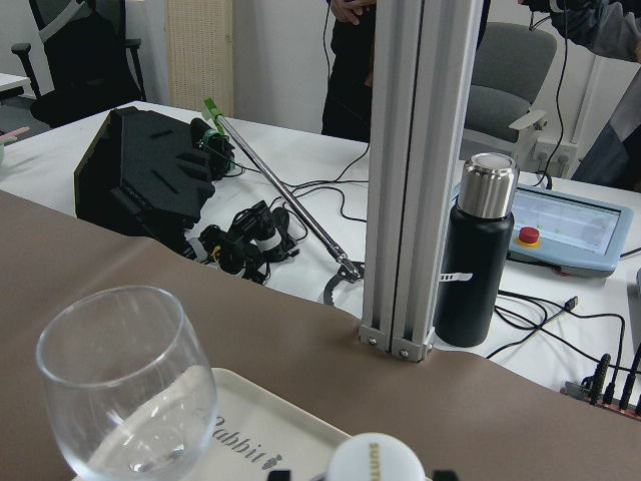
Which lies at a shorter distance from the camera: point (385,55) or point (389,361)?
A: point (389,361)
B: point (385,55)
B: point (385,55)
Between point (152,256) and point (225,128), which is further from where the shot was taken?
A: point (152,256)
B: point (225,128)
B: point (225,128)
Can you estimate how far point (123,199) is from point (385,55)?
A: 829 mm
B: 491 mm
B: 491 mm
what is distance between point (109,200) and point (152,256)
A: 92 mm
B: 143 mm
B: 143 mm
Please tell me the depth of point (109,200) as seen from the camera.
A: 1079 mm
B: 674 mm
B: 674 mm
Which lies at a shorter distance from the camera: point (168,310) or point (123,199)?
A: point (168,310)
B: point (123,199)
A: point (168,310)
